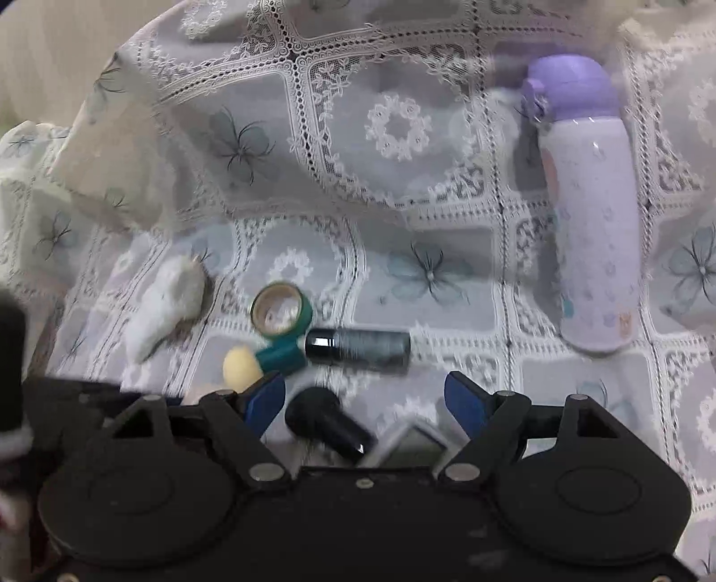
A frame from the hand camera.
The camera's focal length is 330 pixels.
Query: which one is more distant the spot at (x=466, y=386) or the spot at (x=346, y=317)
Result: spot at (x=346, y=317)
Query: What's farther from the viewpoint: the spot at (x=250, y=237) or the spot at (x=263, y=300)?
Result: spot at (x=250, y=237)
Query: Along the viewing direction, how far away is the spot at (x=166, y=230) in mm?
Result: 349
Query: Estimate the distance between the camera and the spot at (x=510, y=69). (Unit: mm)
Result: 163
